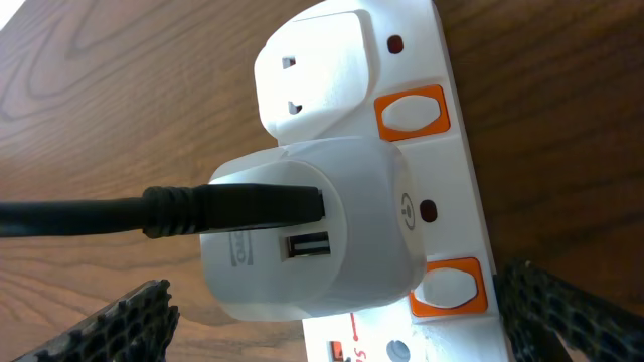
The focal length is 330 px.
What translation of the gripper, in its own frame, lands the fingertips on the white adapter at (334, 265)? To get to the white adapter at (334, 265): 4 mm right, 21 mm up and 10 mm back.
